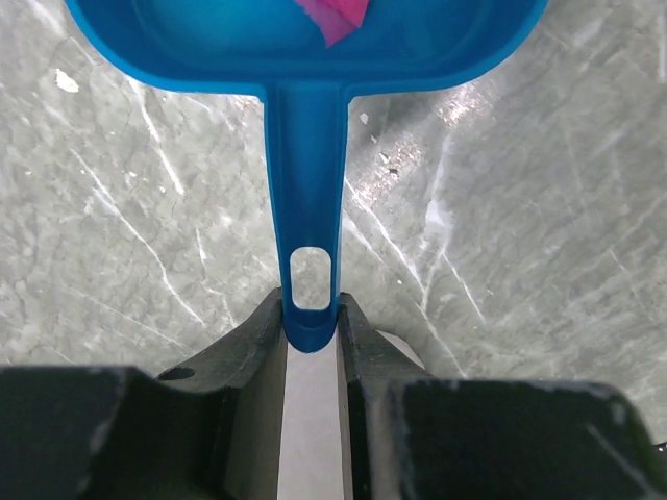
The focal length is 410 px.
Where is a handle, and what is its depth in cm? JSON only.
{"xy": [304, 114], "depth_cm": 10.2}
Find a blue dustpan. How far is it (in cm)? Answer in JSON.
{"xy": [253, 47], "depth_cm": 11.4}
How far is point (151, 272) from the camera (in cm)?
25.1
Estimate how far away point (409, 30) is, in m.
0.117
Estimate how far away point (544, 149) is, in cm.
17.3
